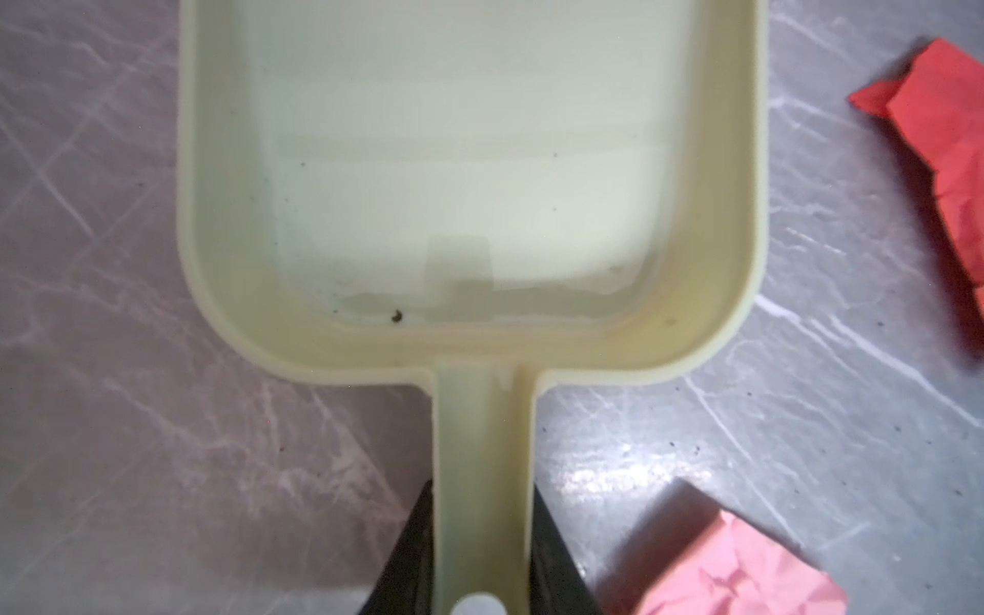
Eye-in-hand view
(1) If the arm jogs its gripper a bit to the left in the camera image, does that move it away from or toward the pink scrap at (746, 575)?
Solution: away from
(2) With y measured downward from the top of the image, whose center has the lower y number, the pink scrap at (746, 575) or the dustpan at (479, 186)?
Solution: the dustpan
(3) If the photo were flipped upside down, which of the dustpan at (479, 186) or the pink scrap at (746, 575) would end up nearer the top edge?
Solution: the pink scrap
(4) If the pink scrap at (746, 575) is nudged a bit to the right in the camera view, does the horizontal gap between it and the dustpan at (479, 186) shrink?
Solution: no
